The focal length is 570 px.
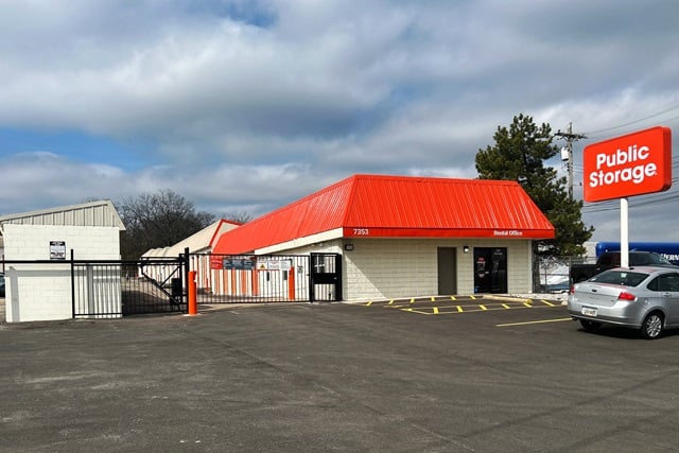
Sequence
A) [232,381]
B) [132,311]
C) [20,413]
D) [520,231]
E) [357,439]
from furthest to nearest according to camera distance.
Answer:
1. [520,231]
2. [132,311]
3. [232,381]
4. [20,413]
5. [357,439]

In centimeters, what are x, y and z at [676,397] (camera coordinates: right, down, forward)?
(437, 222, 739)

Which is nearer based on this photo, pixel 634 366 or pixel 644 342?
pixel 634 366

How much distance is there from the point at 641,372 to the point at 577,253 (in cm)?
2782

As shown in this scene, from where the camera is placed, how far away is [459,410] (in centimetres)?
658

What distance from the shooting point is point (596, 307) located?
41.7 feet

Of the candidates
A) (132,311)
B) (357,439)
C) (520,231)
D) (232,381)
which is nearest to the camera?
(357,439)

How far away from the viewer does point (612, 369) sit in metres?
9.18

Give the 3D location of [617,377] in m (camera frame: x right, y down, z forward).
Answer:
(4.21, 2.28, 8.61)

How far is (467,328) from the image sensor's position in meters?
13.8

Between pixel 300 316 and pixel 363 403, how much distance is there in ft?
32.3

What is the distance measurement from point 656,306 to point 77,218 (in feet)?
53.5

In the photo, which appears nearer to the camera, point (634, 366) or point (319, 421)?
point (319, 421)

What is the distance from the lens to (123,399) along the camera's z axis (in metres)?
7.03

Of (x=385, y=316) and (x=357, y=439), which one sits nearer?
(x=357, y=439)

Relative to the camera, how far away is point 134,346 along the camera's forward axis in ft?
37.6

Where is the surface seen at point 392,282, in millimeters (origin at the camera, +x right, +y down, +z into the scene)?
(2184, 2338, 23672)

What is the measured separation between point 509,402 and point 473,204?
18.6m

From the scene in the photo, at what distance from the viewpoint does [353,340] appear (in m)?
12.0

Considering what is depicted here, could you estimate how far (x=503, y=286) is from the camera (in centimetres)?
2561

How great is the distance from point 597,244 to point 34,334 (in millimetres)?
33984

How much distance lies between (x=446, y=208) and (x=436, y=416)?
1842 centimetres

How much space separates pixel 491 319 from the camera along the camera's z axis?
1543cm
